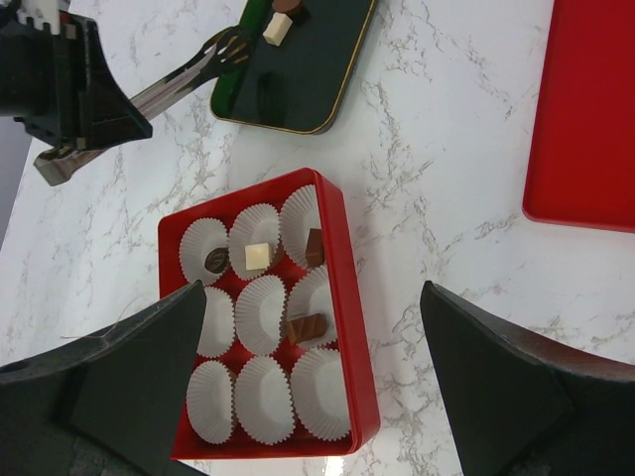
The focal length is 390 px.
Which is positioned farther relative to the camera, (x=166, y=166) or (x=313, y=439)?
(x=166, y=166)

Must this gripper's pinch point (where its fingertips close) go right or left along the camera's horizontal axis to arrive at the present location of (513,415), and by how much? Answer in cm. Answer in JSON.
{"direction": "right", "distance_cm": 4.4}

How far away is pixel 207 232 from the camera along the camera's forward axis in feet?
1.468

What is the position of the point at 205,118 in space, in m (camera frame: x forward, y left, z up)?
(0.523, 0.148, 0.163)

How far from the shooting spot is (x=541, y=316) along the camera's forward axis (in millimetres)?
312

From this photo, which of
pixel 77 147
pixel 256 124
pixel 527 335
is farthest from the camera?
pixel 256 124

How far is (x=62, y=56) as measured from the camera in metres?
0.275

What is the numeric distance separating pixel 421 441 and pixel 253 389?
163 mm

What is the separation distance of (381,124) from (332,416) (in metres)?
0.292

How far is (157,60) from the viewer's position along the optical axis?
23.39 inches

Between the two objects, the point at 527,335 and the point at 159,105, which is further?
the point at 159,105

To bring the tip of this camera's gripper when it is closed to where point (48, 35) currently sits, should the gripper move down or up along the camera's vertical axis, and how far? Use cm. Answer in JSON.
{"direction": "up", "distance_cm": 16.2}

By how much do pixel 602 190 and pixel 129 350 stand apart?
35.5 cm

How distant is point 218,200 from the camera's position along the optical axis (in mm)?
408

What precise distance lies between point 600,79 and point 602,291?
177mm

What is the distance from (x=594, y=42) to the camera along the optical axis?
0.331 metres

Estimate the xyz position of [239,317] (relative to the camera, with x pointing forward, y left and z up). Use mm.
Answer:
(400, 78, -81)

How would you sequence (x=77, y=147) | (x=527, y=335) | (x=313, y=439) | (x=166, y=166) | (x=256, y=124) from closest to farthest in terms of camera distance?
(x=527, y=335)
(x=77, y=147)
(x=313, y=439)
(x=256, y=124)
(x=166, y=166)

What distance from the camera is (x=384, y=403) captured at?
0.352m

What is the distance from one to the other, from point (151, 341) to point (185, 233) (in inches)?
14.56

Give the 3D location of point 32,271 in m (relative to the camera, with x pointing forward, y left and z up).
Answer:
(0.630, 0.464, -0.053)

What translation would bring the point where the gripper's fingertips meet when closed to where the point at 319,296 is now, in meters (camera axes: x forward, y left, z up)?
(0.234, -0.006, -0.035)

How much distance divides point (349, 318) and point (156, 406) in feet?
0.802

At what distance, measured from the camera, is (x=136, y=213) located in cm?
54.6

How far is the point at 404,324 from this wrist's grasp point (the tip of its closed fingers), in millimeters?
233

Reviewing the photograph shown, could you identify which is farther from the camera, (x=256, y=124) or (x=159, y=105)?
(x=256, y=124)

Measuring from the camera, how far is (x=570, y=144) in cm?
32.4
